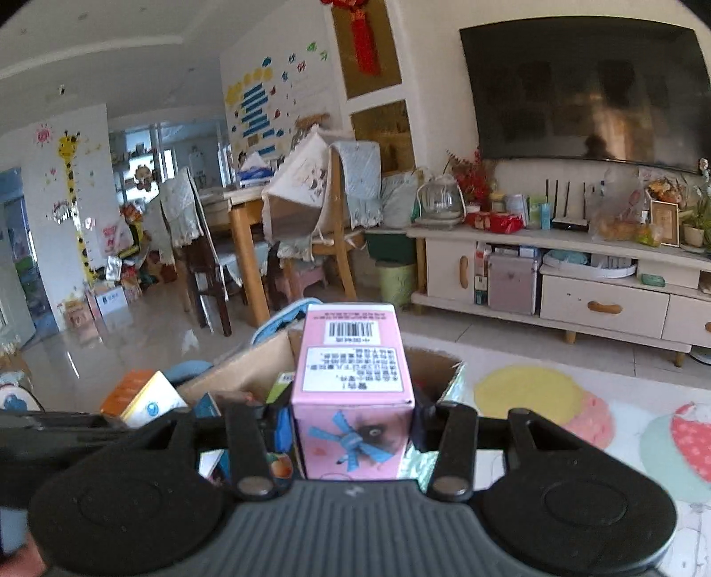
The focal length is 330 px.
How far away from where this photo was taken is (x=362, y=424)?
10.8cm

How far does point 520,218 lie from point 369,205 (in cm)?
67.1

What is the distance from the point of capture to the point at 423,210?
1.39m

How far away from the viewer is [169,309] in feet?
6.88

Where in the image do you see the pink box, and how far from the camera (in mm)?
(353,391), 106 mm

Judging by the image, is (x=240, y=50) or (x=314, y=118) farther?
(x=240, y=50)

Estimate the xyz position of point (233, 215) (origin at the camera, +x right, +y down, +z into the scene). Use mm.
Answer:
(-540, -432, 1373)

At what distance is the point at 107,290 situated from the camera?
7.724 feet

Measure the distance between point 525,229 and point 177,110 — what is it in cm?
395.0

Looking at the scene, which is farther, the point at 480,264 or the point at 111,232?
the point at 111,232

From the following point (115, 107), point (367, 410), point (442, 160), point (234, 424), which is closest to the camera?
point (234, 424)

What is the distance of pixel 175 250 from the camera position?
60.58 inches

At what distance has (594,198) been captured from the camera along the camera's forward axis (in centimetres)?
87.1

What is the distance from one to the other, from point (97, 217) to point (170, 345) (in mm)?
1900

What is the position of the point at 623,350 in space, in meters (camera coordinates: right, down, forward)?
(0.968, 0.140, 0.893)

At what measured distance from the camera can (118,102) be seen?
2237 millimetres

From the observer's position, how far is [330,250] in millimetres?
1463

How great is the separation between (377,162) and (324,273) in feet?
2.32
